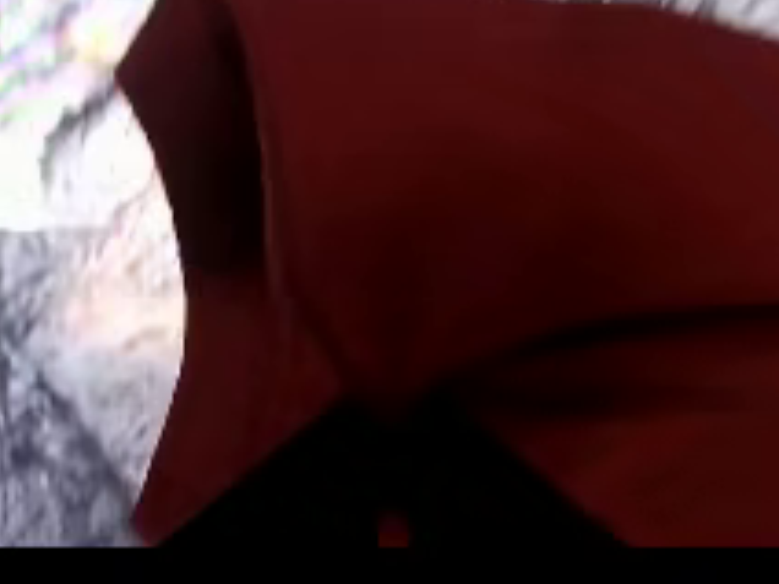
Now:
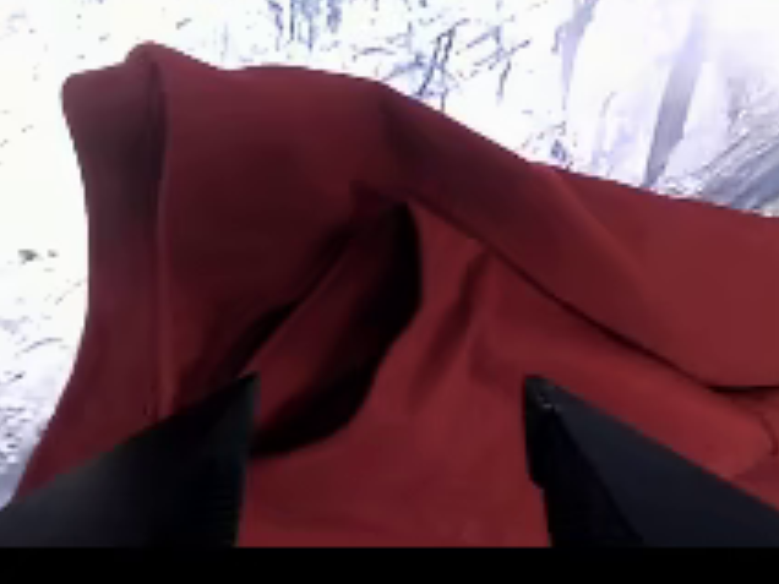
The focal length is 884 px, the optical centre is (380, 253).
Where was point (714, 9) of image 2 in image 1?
out of view
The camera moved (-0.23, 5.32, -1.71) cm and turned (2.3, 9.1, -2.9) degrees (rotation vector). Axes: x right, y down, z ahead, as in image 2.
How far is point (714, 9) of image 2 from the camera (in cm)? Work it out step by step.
Match in image 1: out of view, so can't triangulate
Estimated depth ≈ 31.4 cm
